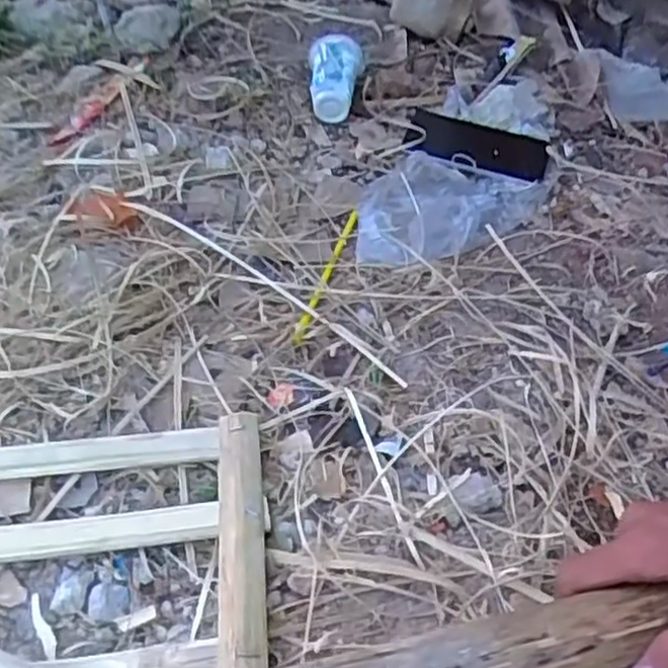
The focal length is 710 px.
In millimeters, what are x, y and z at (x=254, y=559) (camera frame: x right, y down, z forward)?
(-49, 139, 440)

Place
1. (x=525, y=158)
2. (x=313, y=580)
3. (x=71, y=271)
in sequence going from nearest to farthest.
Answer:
1. (x=313, y=580)
2. (x=71, y=271)
3. (x=525, y=158)

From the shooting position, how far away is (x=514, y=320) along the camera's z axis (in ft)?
2.060

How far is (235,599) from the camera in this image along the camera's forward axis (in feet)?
1.402

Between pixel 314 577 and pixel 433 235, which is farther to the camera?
pixel 433 235

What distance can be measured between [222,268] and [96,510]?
257 mm

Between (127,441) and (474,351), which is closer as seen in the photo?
(127,441)

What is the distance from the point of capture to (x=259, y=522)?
46.0cm

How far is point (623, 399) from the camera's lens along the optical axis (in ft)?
1.855

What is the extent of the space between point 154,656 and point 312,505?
0.134 m

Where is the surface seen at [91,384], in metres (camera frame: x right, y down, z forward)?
(-0.191, 0.039, 0.564)

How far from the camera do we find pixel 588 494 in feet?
1.661

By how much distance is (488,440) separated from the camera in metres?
0.525

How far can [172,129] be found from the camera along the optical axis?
81.1cm

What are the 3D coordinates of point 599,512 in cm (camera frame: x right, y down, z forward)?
(18.8, 12.6, 50.1)

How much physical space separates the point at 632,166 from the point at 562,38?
0.324 metres

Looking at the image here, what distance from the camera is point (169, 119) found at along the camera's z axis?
2.678 feet

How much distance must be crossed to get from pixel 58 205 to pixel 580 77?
68.5 centimetres

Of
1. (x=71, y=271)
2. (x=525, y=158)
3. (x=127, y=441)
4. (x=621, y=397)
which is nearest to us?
(x=127, y=441)

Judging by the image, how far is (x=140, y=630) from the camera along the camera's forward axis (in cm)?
43.6

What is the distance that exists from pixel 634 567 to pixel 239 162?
0.572 meters

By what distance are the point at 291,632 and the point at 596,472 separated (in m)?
0.242

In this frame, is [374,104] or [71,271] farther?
[374,104]
